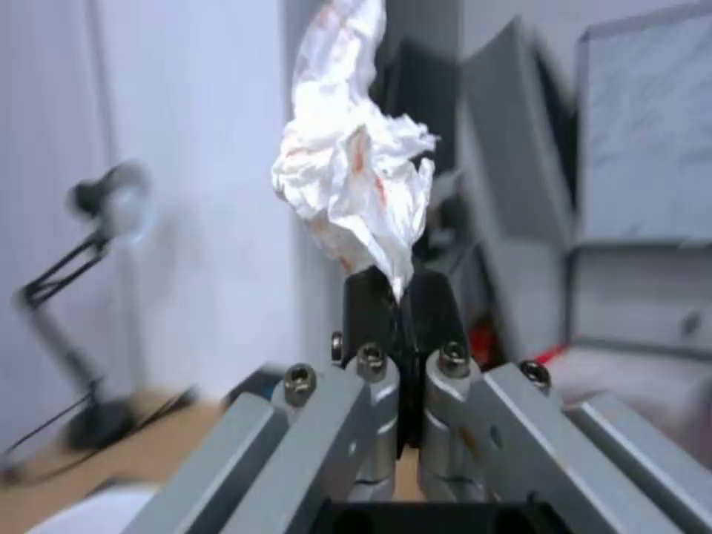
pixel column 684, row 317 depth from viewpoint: 230.4 cm
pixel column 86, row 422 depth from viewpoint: 77.5 cm
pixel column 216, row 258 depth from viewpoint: 83.6 cm
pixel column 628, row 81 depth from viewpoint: 205.1 cm
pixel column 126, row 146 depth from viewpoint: 90.2 cm
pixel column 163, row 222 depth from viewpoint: 89.1 cm
